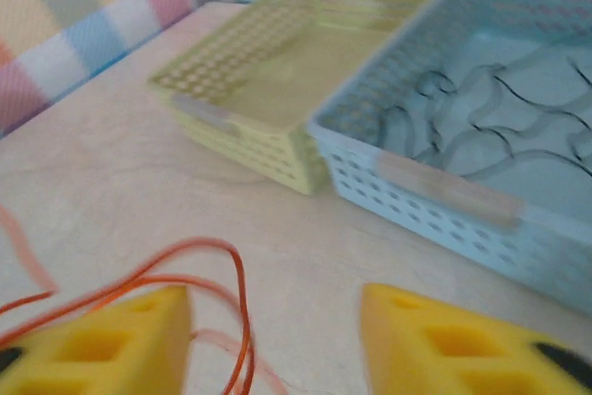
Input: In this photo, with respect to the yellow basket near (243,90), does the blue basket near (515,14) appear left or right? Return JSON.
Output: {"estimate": "right"}
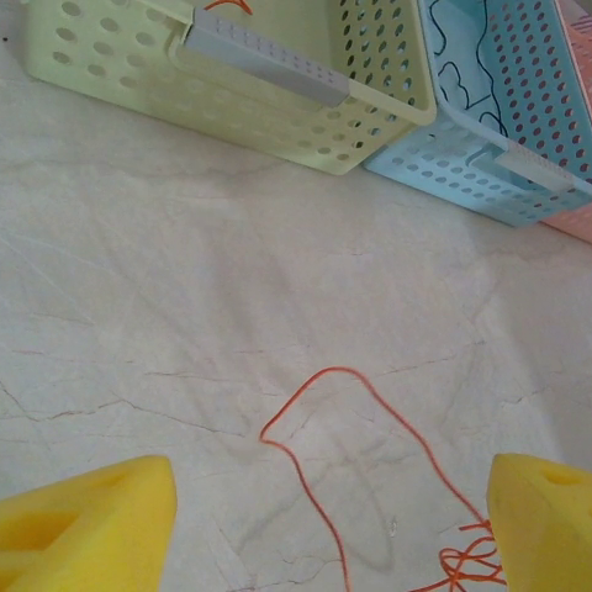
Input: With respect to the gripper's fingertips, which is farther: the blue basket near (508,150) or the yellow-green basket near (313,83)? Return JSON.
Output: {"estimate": "blue basket"}
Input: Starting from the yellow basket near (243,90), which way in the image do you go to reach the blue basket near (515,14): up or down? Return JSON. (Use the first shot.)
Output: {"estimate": "up"}
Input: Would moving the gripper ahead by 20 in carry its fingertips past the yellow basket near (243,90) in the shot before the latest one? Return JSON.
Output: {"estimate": true}
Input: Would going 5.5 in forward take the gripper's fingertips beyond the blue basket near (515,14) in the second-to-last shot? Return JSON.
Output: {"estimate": false}
